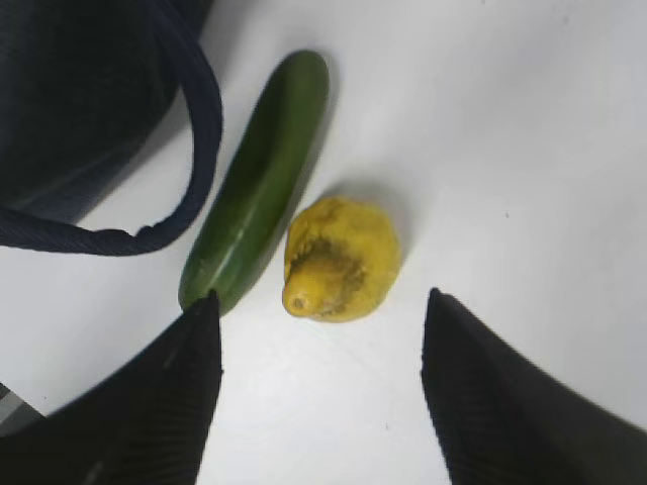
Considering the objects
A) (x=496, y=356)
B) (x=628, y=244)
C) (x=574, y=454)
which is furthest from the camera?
(x=628, y=244)

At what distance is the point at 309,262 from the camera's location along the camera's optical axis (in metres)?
0.249

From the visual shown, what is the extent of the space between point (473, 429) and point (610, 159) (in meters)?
0.258

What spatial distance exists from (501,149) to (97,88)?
0.223 meters

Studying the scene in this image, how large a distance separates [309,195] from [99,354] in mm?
183

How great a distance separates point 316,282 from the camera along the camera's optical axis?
0.240 meters

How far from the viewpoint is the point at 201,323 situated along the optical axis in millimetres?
101

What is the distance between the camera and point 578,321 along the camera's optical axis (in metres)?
0.299

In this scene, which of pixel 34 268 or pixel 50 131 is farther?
pixel 34 268

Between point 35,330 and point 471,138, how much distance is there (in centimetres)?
32.2

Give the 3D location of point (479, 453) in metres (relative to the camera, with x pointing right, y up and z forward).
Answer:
(0.026, -0.039, 0.086)

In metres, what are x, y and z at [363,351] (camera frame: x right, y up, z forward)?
(0.024, -0.081, 0.318)

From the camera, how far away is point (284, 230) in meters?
0.322

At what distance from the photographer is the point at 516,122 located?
0.982 feet

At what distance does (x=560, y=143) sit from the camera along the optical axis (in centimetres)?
29.6

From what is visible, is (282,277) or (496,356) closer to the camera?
(496,356)

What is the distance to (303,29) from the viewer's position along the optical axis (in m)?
0.317

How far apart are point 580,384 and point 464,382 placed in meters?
0.253

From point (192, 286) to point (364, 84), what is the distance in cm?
16.3

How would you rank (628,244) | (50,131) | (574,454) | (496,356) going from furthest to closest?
(628,244)
(50,131)
(496,356)
(574,454)

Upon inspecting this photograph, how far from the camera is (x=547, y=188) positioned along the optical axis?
29.8 cm

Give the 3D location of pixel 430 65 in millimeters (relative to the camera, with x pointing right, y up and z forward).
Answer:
(64, 98, 306)
